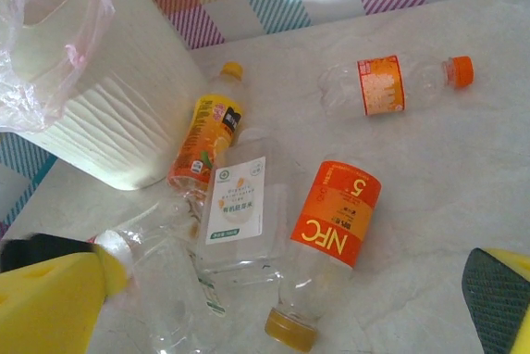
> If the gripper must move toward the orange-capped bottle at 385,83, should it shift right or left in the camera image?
Right.
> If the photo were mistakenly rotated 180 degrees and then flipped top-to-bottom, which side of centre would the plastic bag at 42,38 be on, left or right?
Right.
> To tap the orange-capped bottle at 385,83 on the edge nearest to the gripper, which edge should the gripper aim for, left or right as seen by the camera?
Left.
